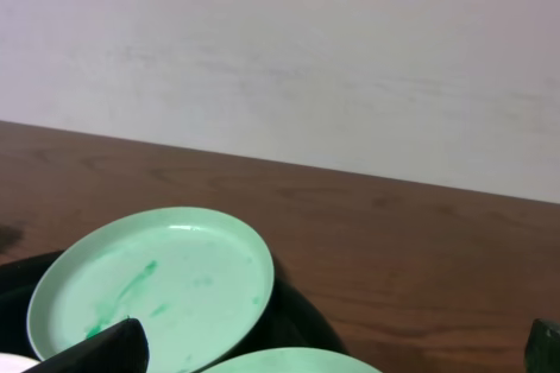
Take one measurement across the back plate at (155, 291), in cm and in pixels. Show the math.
Real span ≈ 17.7 cm
Opposite edges: (52, 264), (258, 320)
Span in the image = √((258 - 52)² + (320 - 264)²) = 213 px
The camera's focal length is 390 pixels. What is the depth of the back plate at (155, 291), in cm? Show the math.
Depth = focal length × real span / span in the image = 390 × 17.7 / 213 = 32.4 cm
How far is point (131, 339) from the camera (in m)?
0.09
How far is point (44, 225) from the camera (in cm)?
41.4
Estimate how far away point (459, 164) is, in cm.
57.9
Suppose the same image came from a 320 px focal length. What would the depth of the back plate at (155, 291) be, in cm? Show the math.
Depth = focal length × real span / span in the image = 320 × 17.7 / 213 = 26.6 cm
